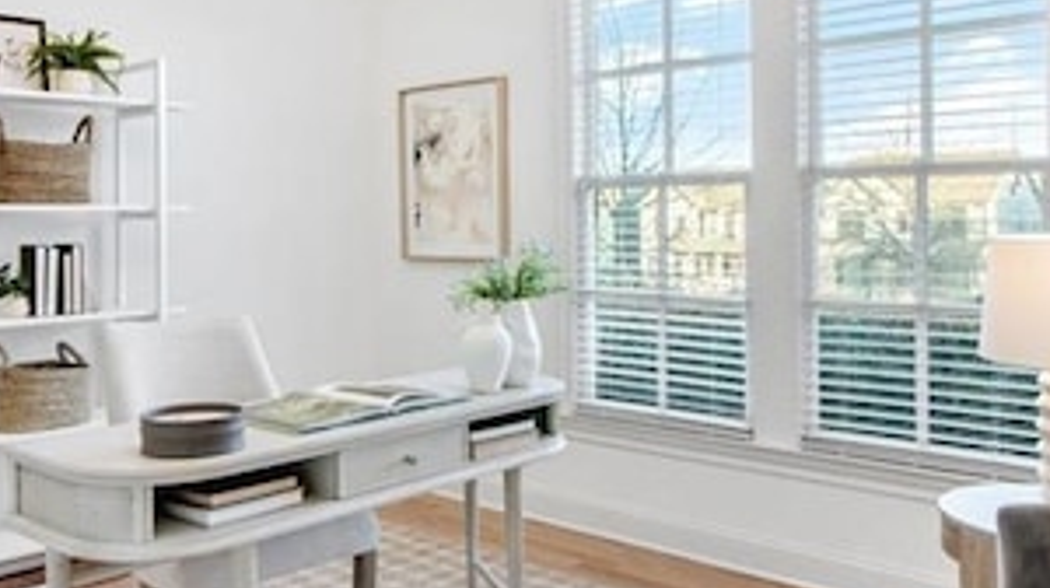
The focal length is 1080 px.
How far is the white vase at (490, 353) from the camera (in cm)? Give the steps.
Edges: (486, 316), (486, 392)
Actual size ≈ 19.6 cm
Apparent size = 392 − 316 = 76 px
Depth = focal length × actual size ÷ apparent size = 1080 × 19.6 ÷ 76 = 278.5 cm
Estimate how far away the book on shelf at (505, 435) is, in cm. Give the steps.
Edges: (469, 444), (538, 426)
Actual size ≈ 18.0 cm
Apparent size = √((538 − 469)² + (444 − 426)²) = 71 px
Depth = focal length × actual size ÷ apparent size = 1080 × 18.0 ÷ 71 = 273.8 cm
